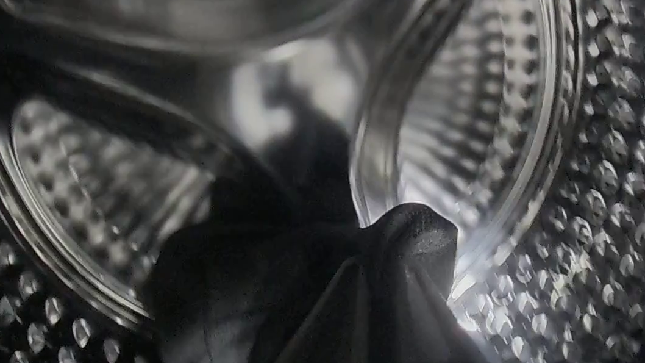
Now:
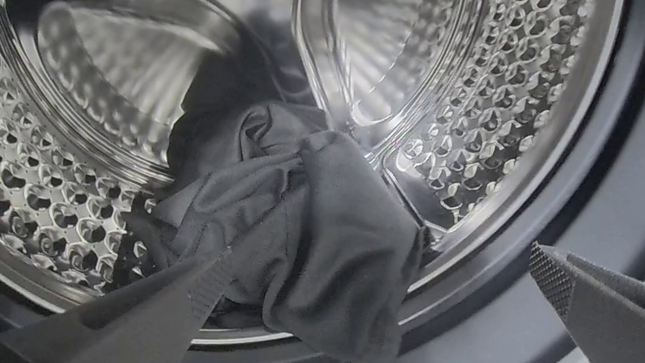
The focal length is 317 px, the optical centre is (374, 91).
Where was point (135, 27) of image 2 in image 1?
[133, 145]
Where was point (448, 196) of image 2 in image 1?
out of view
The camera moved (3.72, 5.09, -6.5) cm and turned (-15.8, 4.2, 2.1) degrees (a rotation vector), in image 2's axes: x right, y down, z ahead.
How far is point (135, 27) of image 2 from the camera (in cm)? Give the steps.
Match in image 1: (133, 145)
Lens distortion: too large to triangulate
Depth ≈ 24.1 cm
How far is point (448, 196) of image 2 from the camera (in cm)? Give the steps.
Match in image 1: out of view, so can't triangulate
Depth ≈ 30.1 cm
